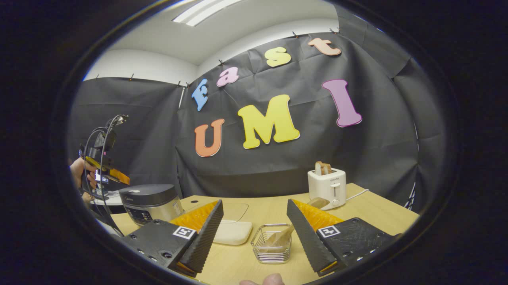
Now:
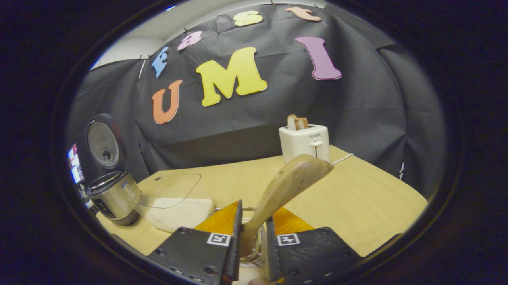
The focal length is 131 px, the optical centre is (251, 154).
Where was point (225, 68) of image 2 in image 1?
[264, 115]
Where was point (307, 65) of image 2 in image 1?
[332, 113]
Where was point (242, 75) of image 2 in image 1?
[278, 124]
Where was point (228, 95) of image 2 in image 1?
[267, 141]
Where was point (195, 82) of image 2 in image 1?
[237, 124]
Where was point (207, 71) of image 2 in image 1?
[248, 116]
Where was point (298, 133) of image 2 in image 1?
[322, 177]
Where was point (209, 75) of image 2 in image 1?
[250, 120]
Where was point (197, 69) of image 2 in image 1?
[239, 113]
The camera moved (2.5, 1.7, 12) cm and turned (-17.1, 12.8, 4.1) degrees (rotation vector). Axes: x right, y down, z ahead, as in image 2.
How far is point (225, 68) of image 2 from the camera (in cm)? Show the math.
In image 1: (264, 115)
Lens distortion: too large to triangulate
Depth by eye ≈ 51.3 cm
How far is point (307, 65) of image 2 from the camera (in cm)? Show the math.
In image 1: (332, 113)
Lens distortion: too large to triangulate
Depth by eye ≈ 41.6 cm
